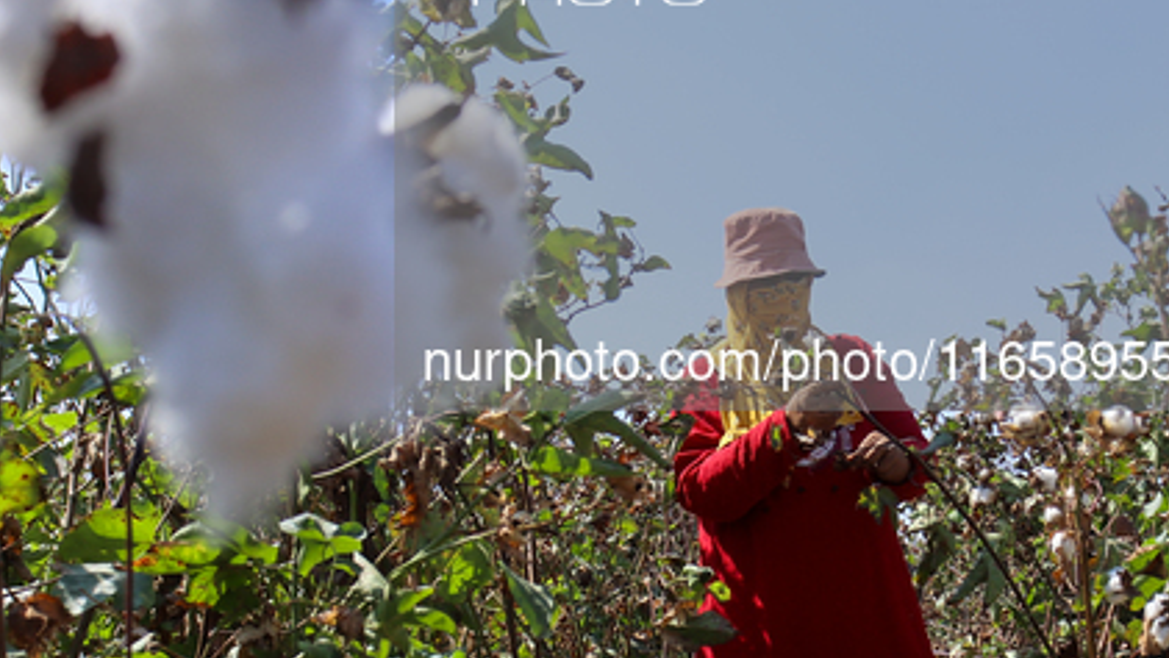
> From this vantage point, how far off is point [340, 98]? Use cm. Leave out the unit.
68.6
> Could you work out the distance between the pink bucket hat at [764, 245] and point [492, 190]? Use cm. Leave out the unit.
327.0
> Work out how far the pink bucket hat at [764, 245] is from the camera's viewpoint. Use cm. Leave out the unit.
389.9
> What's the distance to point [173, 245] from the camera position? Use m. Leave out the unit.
0.672
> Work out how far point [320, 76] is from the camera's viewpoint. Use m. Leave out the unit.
0.683
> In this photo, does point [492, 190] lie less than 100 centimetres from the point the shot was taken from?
yes
